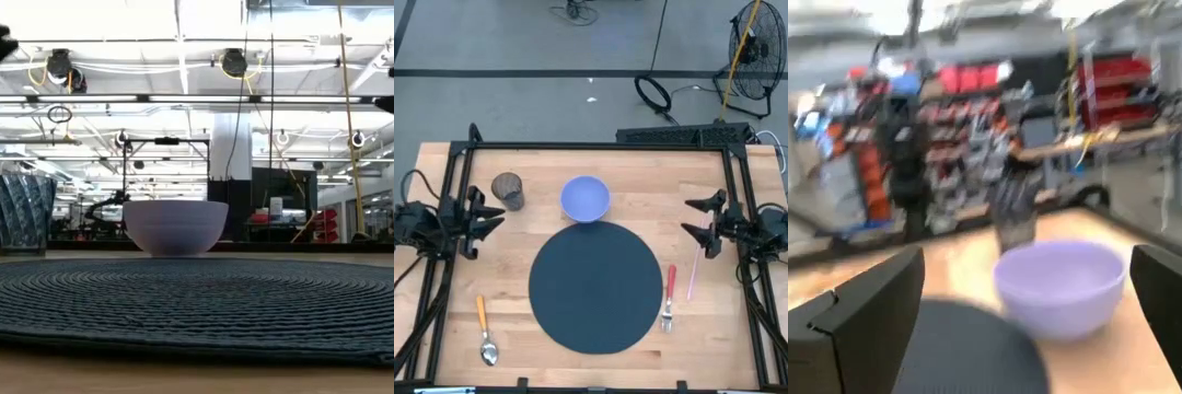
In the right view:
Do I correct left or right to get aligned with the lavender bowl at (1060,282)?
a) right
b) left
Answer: a
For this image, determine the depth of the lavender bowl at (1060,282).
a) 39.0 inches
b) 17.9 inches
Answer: b
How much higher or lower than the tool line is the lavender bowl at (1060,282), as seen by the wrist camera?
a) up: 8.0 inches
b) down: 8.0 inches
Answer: b
